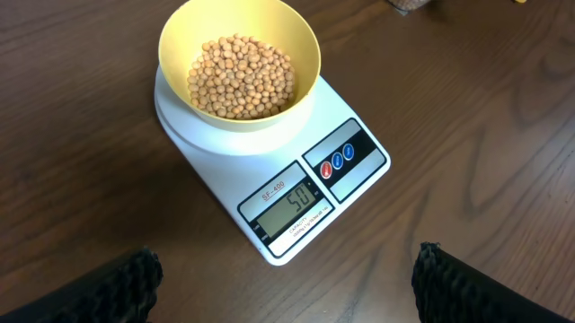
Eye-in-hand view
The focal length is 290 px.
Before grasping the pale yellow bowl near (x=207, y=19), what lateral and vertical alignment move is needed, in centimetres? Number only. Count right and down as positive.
(-6.9, -7.3)
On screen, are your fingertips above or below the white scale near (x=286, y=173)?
below
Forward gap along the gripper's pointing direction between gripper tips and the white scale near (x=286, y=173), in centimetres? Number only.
15.6
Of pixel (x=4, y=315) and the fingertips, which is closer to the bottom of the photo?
pixel (x=4, y=315)
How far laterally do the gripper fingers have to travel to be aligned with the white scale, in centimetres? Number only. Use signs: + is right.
-0.3
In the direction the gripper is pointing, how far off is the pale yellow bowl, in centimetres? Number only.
20.0
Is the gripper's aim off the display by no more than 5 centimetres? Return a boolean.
false
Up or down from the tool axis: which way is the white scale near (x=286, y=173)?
down
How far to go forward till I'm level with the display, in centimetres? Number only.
13.8
